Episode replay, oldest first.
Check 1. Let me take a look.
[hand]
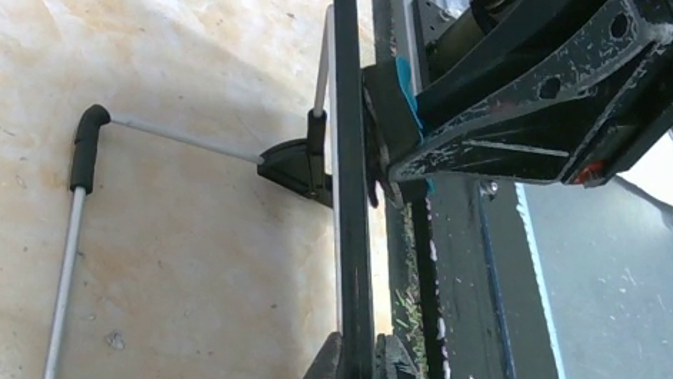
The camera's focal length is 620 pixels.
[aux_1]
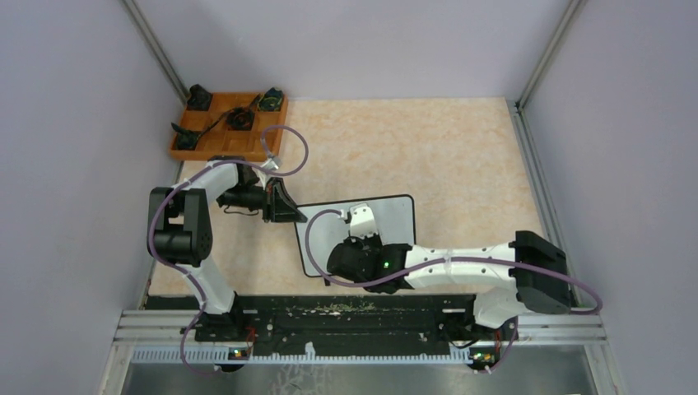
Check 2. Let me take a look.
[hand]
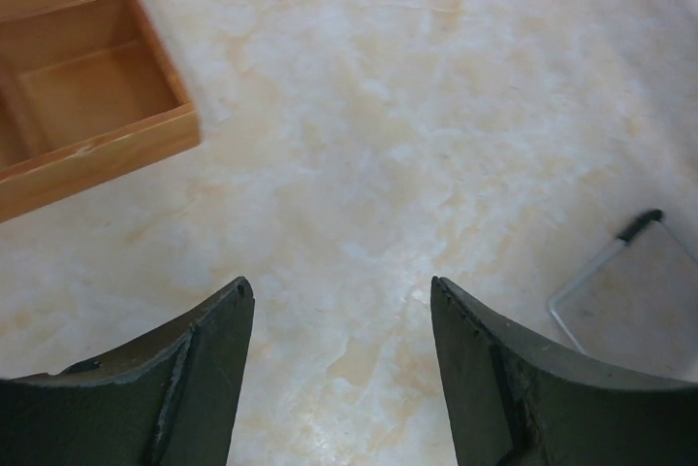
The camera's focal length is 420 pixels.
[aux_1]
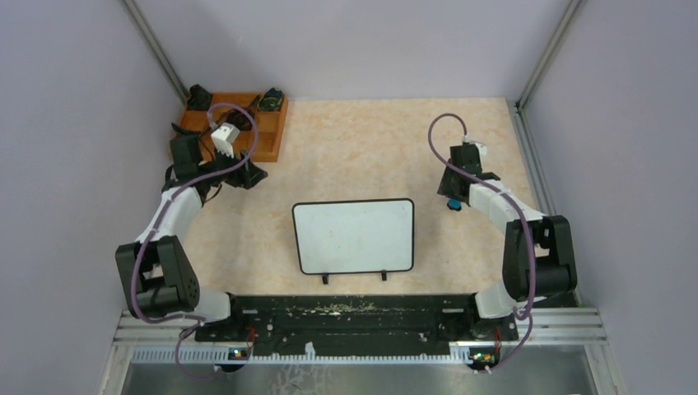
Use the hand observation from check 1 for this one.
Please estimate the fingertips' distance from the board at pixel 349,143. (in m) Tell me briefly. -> 0.050 metres from the fingertips.
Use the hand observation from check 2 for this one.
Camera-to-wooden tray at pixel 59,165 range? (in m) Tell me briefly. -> 0.225 metres, roughly.
